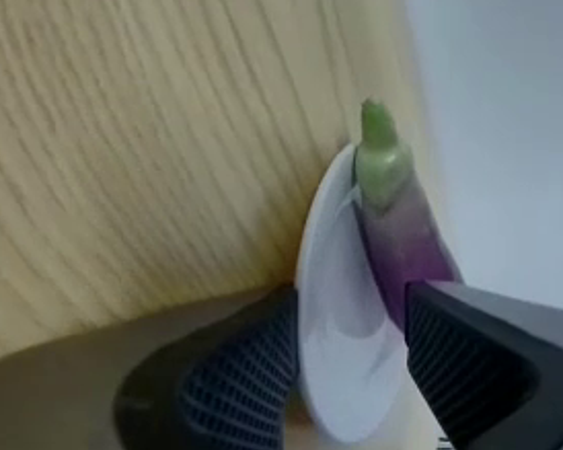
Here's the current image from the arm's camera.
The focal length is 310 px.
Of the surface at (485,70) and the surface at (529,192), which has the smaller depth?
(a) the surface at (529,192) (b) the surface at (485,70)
b
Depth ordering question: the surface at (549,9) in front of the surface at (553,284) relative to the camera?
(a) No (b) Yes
b
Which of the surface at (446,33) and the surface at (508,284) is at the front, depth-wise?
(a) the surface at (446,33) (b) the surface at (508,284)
a
